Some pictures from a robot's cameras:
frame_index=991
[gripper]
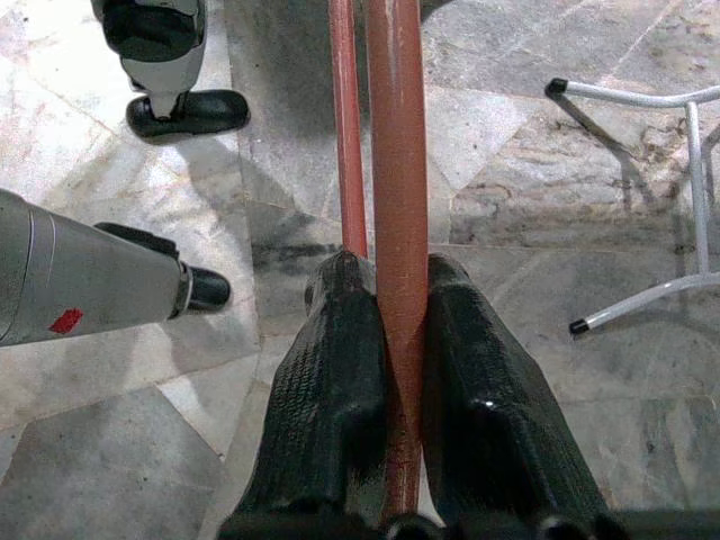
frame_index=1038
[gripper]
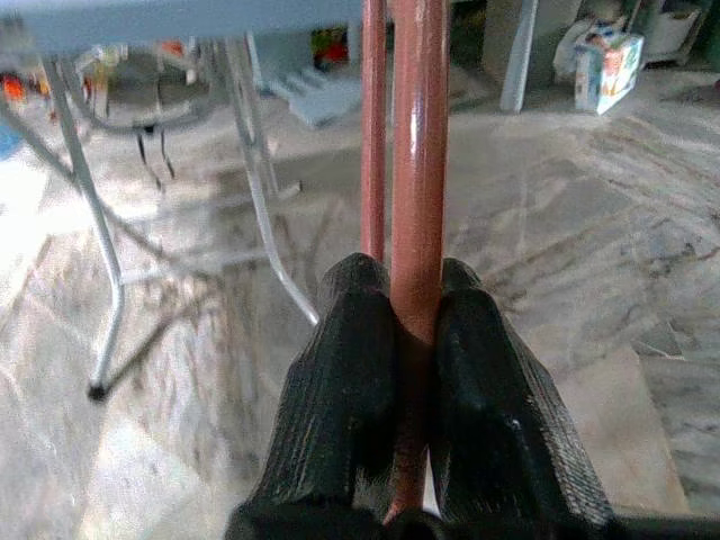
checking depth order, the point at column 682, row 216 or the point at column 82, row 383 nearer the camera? The point at column 82, row 383
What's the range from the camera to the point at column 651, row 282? 1094 millimetres
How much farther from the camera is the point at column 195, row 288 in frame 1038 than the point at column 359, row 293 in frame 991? 1049 millimetres
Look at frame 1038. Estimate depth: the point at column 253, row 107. 935 millimetres
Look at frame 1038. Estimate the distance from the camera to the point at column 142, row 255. 1211 millimetres
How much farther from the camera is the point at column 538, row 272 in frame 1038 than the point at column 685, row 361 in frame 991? 169 millimetres
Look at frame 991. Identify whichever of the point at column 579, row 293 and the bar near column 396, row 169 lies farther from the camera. The point at column 579, row 293
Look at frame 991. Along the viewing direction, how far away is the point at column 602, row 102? 934 millimetres
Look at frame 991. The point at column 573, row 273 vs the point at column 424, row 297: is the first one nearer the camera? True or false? False
